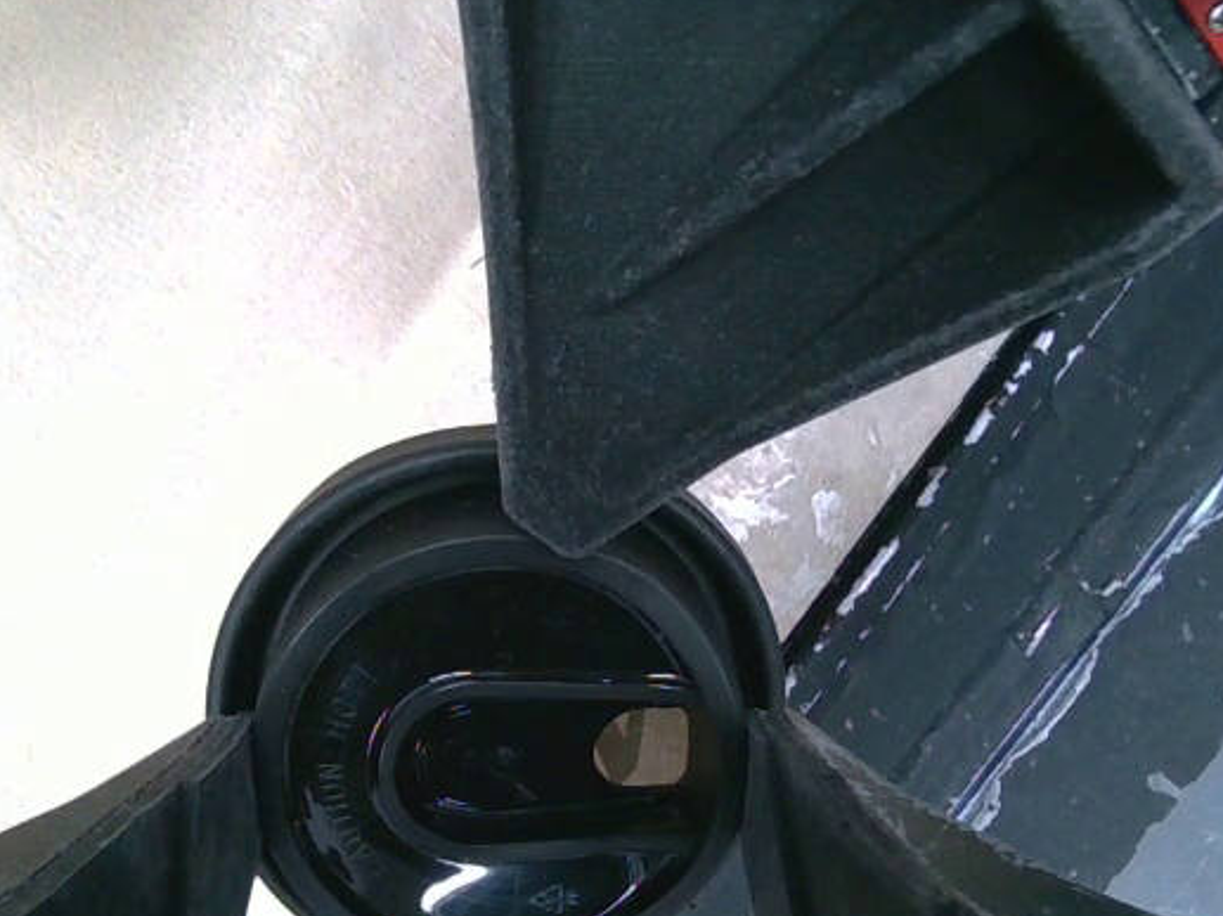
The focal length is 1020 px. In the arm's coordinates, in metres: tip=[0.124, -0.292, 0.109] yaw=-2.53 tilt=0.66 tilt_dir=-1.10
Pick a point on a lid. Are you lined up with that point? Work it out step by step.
Lid: at (538, 888)
Going straight down, the gripper lands at: (508, 735)
Offset right in the picture ≈ 0.004 m
Offset up in the picture ≈ -0.021 m
Picture right, in the arm's axes = (cos(yaw), sin(yaw)) = (cos(-2.53), sin(-2.53)) = (-0.819, -0.574)
Picture up, in the arm's axes = (-sin(yaw), cos(yaw)) = (0.574, -0.819)
Move = offset right * picture right + offset up * picture up = 0.004 * (-0.819, -0.574) + (-0.021) * (0.574, -0.819) = (-0.015, 0.015) m
Target = tip + move = (0.124, -0.292) + (-0.015, 0.015) = (0.109, -0.277) m
Length of the move = sqrt((-0.015)^2 + 0.015^2) = 0.021 m
Lined up (within 0.02 m)? 0.021 >= 0.02, so no
